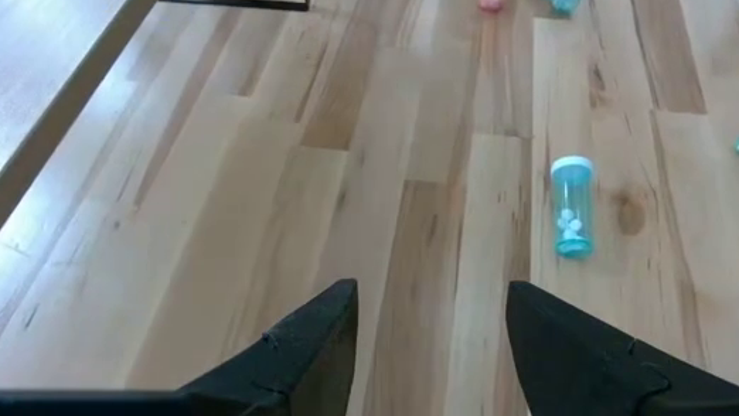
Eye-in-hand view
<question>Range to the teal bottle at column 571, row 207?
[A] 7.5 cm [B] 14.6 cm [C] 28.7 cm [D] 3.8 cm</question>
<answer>C</answer>
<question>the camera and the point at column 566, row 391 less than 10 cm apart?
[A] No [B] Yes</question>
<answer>B</answer>
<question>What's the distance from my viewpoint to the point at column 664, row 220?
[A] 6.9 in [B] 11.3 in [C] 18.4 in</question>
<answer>B</answer>
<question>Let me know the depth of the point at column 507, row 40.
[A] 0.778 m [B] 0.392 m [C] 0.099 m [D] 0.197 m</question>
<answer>B</answer>
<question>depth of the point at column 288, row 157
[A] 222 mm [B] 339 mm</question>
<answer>B</answer>
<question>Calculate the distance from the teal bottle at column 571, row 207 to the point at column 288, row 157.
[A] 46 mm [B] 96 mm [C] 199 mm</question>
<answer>C</answer>
